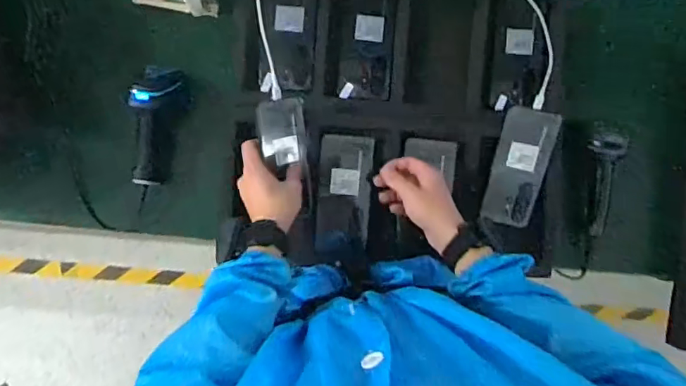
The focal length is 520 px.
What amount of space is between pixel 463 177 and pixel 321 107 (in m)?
0.23

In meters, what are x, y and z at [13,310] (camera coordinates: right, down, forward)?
(-0.933, 0.334, 1.484)

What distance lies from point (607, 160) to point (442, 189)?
29.5 cm

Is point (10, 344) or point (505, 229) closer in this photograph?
point (505, 229)

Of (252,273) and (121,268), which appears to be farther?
(121,268)

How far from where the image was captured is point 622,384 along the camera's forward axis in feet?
1.43

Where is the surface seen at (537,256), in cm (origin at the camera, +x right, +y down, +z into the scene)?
(27.7, 9.1, 74.7)

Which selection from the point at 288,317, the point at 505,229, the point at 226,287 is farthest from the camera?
the point at 505,229

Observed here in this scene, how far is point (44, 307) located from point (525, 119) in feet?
4.57

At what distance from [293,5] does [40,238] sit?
110.8 cm

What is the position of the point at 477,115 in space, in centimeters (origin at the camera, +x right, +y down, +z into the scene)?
(19.3, -11.1, 75.1)

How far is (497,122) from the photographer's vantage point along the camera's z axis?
0.74 meters

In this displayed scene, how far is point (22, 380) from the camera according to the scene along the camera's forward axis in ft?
4.79

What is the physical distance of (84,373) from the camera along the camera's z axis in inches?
56.99

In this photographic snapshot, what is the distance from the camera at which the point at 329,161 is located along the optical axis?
2.460ft

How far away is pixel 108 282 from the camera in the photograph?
148.7 centimetres

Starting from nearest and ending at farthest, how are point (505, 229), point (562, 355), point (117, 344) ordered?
point (562, 355) < point (505, 229) < point (117, 344)

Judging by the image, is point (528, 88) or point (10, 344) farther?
point (10, 344)

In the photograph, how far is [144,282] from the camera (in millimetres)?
1495

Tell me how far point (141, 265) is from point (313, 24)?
100.1cm

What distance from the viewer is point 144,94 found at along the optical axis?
701mm

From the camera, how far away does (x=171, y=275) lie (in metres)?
1.52

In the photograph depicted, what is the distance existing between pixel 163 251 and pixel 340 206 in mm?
931
